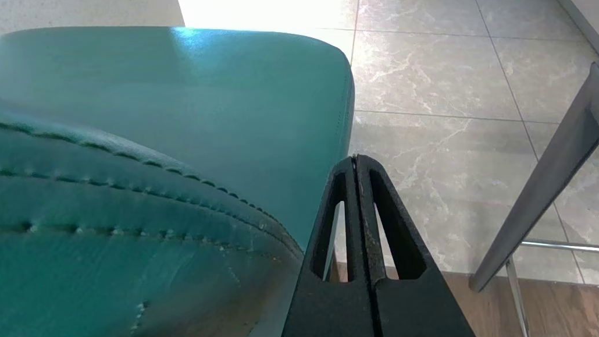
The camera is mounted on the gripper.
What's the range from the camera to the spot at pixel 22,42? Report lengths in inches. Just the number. 17.4
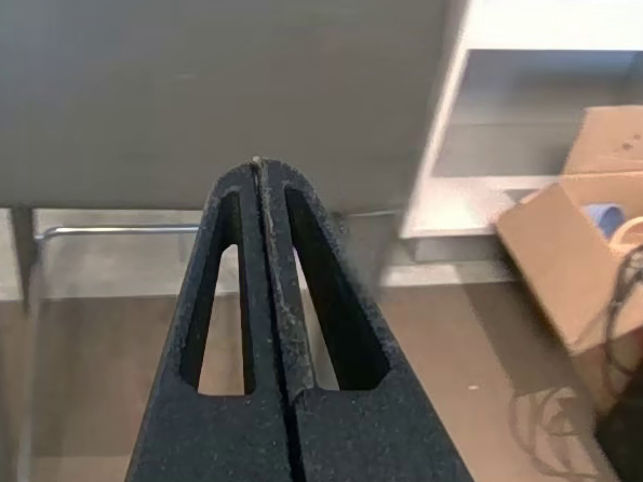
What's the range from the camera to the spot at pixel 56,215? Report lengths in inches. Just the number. 49.5
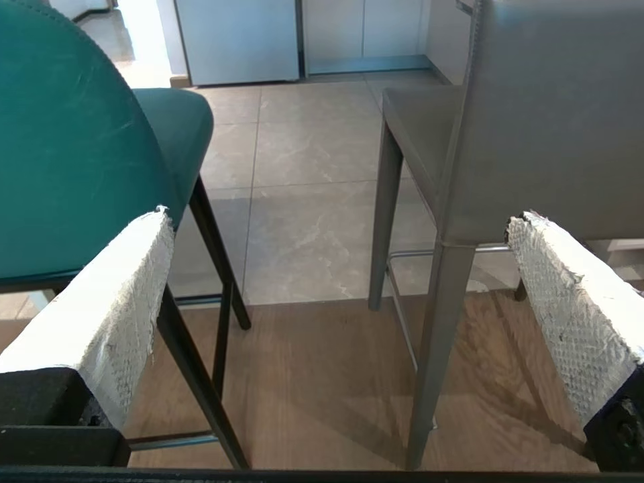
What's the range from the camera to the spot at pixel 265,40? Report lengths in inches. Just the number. 92.2
